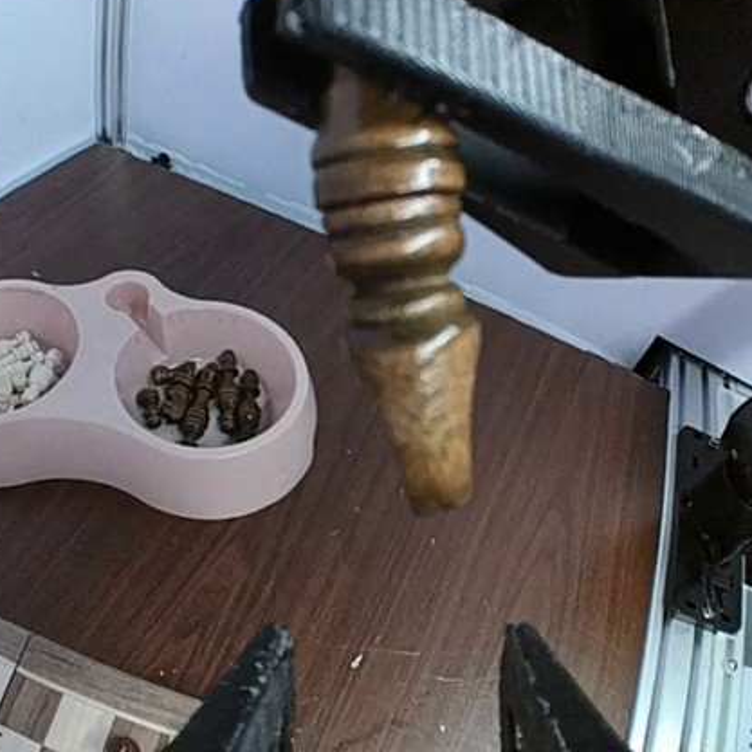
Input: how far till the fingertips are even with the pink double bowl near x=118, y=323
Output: around 0.298 m
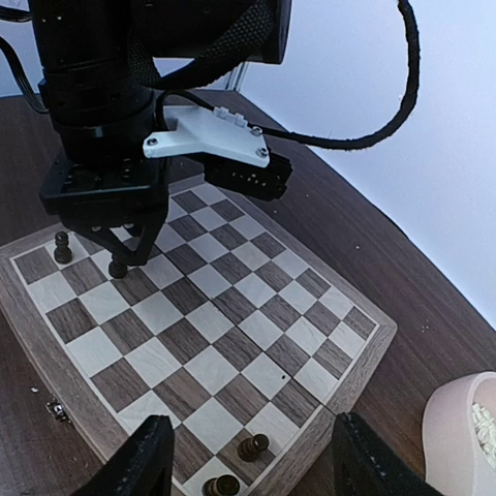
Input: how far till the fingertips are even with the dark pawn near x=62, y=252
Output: around 0.169 m
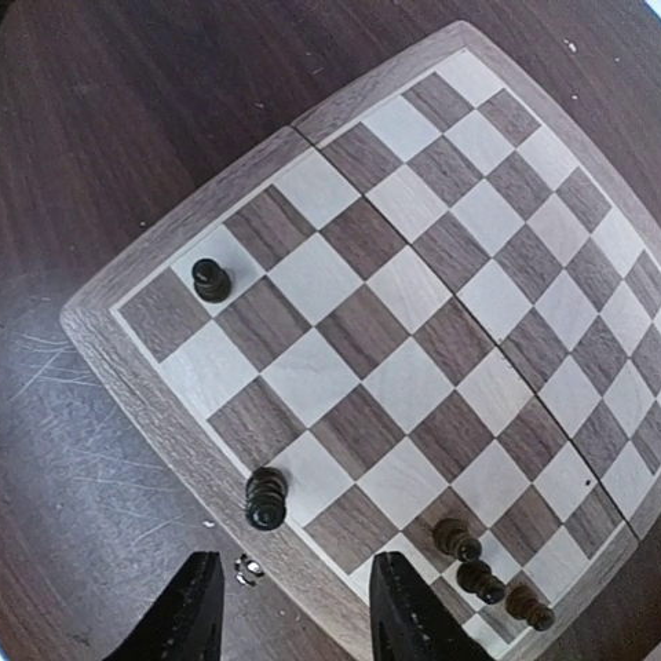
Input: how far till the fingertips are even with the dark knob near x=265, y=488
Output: around 0.060 m
